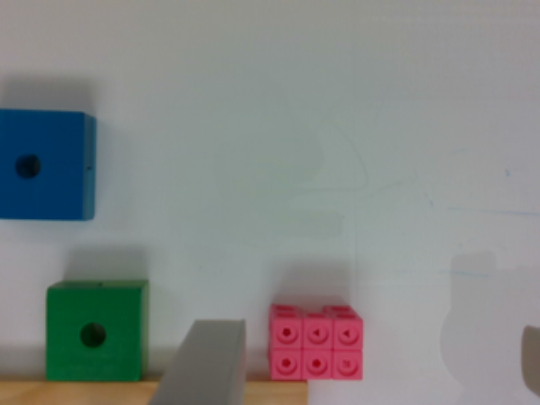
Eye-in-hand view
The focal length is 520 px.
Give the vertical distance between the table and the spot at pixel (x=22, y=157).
Roughly 25 mm.
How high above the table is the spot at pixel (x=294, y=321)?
Roughly 37 mm.
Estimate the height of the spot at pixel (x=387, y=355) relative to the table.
Roughly 0 mm.
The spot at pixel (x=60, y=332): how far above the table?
Roughly 29 mm.
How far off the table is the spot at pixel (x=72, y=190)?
Roughly 26 mm.
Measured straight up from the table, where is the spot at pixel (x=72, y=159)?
Roughly 27 mm.
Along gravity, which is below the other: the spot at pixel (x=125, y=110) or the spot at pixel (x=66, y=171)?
The spot at pixel (x=125, y=110).
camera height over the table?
Roughly 367 mm.
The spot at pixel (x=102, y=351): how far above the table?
Roughly 28 mm.
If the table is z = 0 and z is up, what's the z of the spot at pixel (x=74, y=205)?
Roughly 26 mm.
